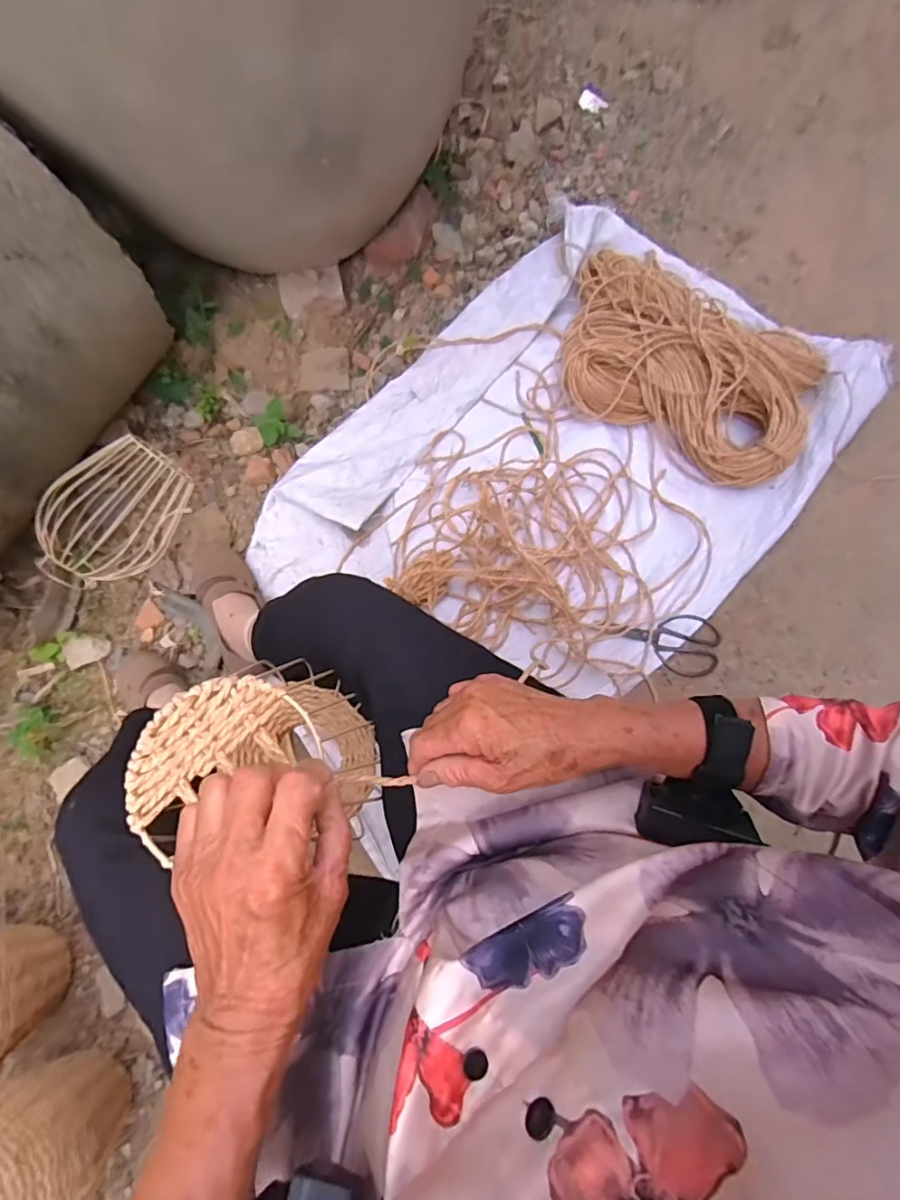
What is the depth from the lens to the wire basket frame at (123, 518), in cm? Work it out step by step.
Edge pixels: (36, 510), (187, 509)
Physical size parallel to the image plane ≈ 24.9 cm
Size in pixels = sqrt((187 - 36)^2 + (510 - 509)^2) = 151 px
Focal length ≈ 530 px
Depth = focal length * physical size / size in pixels = 530 * 24.9 / 151 = 87.4 cm
